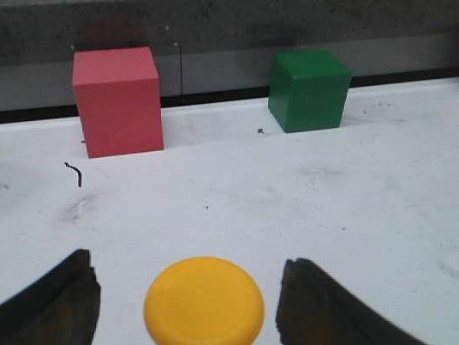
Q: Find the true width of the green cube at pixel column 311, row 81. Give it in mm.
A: A gripper closing on the green cube at pixel column 311, row 81 needs an opening of about 64 millimetres.
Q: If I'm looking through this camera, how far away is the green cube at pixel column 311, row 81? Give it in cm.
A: Measured from the camera, the green cube at pixel column 311, row 81 is 32.5 centimetres away.
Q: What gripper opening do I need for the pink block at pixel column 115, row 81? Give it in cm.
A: Width-wise, the pink block at pixel column 115, row 81 comes in at 5.8 centimetres.
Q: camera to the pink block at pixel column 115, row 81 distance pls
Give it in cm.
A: The distance between the lens and the pink block at pixel column 115, row 81 is 29.2 centimetres.
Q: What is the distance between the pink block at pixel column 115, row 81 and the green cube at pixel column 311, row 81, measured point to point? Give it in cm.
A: A string stretched from the pink block at pixel column 115, row 81 to the green cube at pixel column 311, row 81 would measure 14.9 centimetres.
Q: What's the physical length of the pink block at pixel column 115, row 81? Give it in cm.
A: Tip to tip, the pink block at pixel column 115, row 81 measures about 8.3 centimetres.
